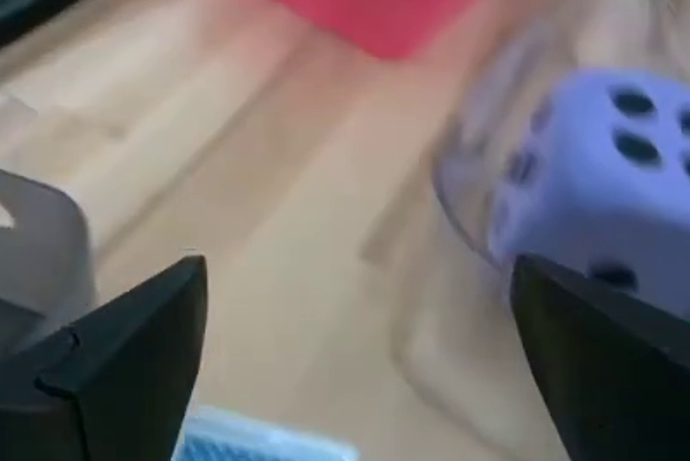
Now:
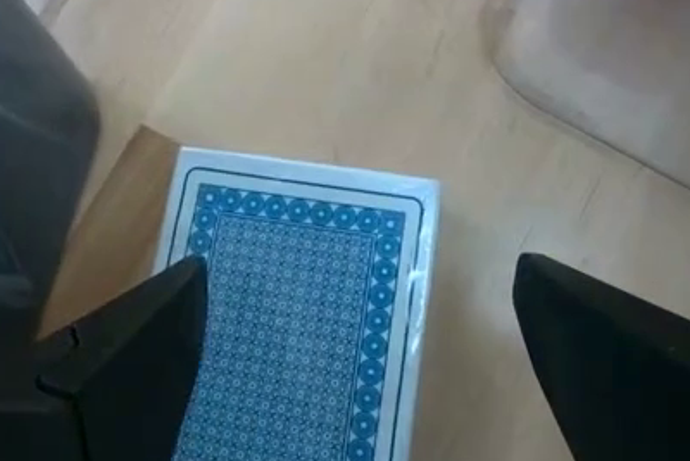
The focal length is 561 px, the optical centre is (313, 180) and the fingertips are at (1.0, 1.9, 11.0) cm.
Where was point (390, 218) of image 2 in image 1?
out of view
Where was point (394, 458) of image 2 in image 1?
out of view
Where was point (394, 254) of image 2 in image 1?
out of view
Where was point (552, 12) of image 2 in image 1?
[438, 335]
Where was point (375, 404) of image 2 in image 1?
out of view
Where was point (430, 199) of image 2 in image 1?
out of view
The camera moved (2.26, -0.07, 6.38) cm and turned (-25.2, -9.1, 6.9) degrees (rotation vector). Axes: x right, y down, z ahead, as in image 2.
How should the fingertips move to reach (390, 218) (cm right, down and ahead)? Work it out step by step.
In image 1: out of view, so can't triangulate
Depth ≈ 12.7 cm
Right of the camera = (x − centre x) × depth / focal length = (390 − 313) × 12.7 / 561 = 1.7 cm
Down from the camera = (y − centre y) × depth / focal length = (218 − 180) × 12.7 / 561 = 0.9 cm
Offset = (right, down, depth) − fingertips = (1.7, 0.9, 12.7) − (1.0, 1.9, 11.0) = (0.7, -1.0, 1.7) cm
If I closed now, would that point be between the fingertips? no
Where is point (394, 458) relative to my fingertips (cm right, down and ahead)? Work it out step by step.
In image 1: out of view, so can't triangulate
Depth ≈ 11.8 cm
Right of the camera = (x − centre x) × depth / focal length = (394 − 313) × 11.8 / 561 = 1.7 cm
Down from the camera = (y − centre y) × depth / focal length = (458 − 180) × 11.8 / 561 = 5.8 cm
Offset = (right, down, depth) − fingertips = (1.7, 5.8, 11.8) − (1.0, 1.9, 11.0) = (0.7, 3.9, 0.8) cm
If I closed now, would that point be between the fingertips? no
